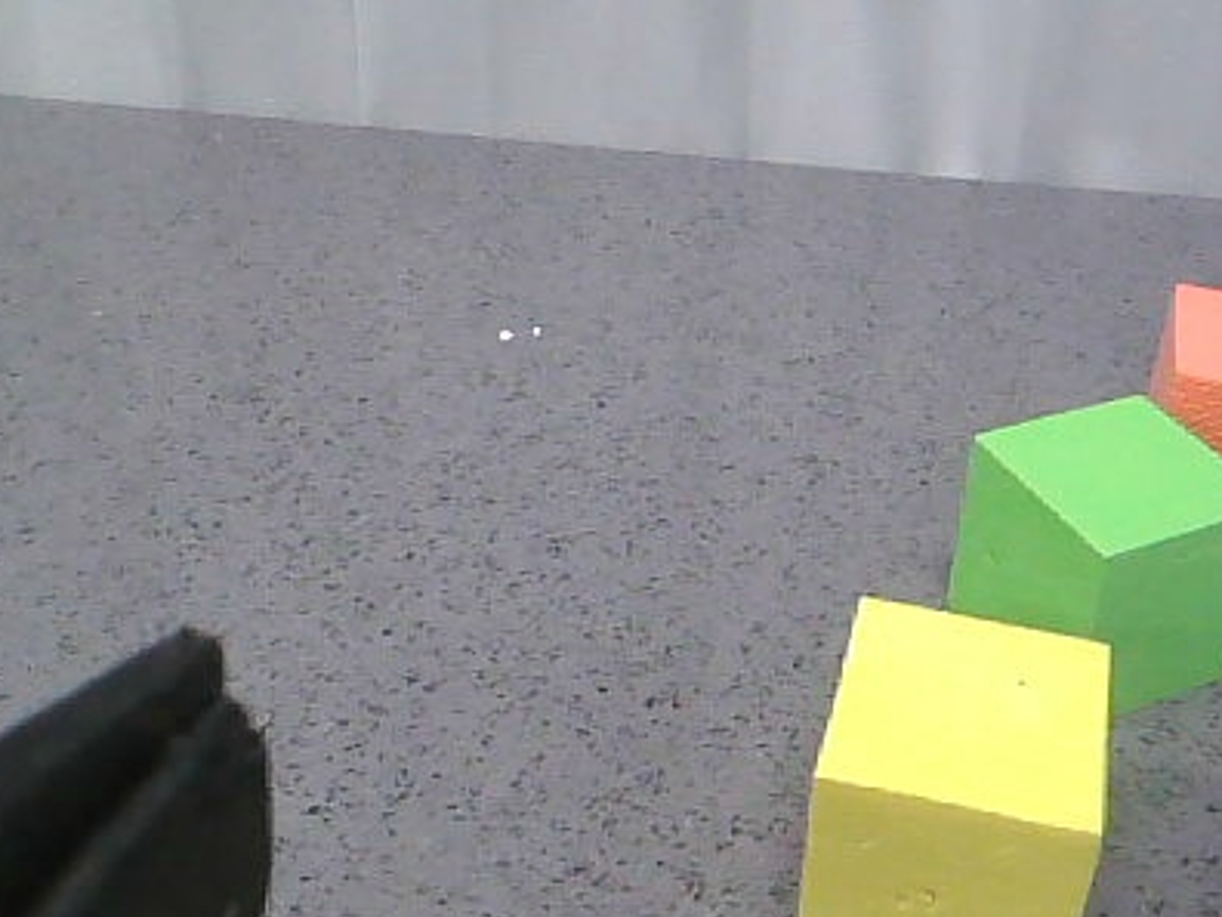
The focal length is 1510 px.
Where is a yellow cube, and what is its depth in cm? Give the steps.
Position in the image: (961, 776)
Edge pixels: (815, 772), (1101, 839)
Apparent size = √((1101 − 815)² + (839 − 772)²) = 294 px
Real size ≈ 5.9 cm
Depth = focal length × real size / apparent size = 1510 × 5.9 / 294 = 30.3 cm
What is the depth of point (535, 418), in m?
0.525
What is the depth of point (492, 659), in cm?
42.2
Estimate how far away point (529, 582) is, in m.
0.451
